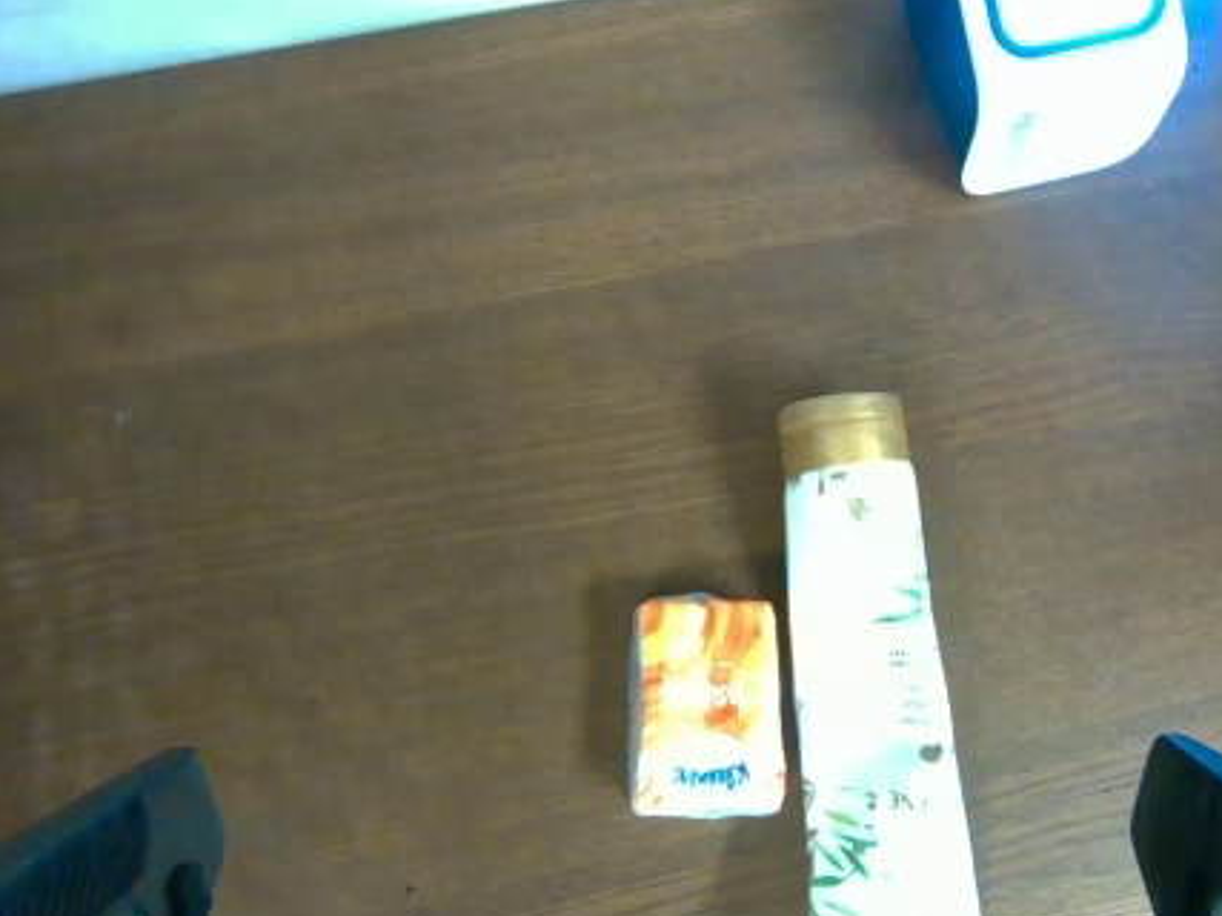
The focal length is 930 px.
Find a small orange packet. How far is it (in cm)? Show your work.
Location: (711, 768)
Opposite edges: (708, 596), (708, 817)
Size in the image = 817 - 596 = 221 px
Physical size: about 7.8 cm
Depth = focal length * physical size / size in the image = 930 * 7.8 / 221 = 32.8 cm
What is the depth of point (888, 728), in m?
0.321
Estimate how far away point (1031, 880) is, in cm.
34.8
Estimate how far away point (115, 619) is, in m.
0.367
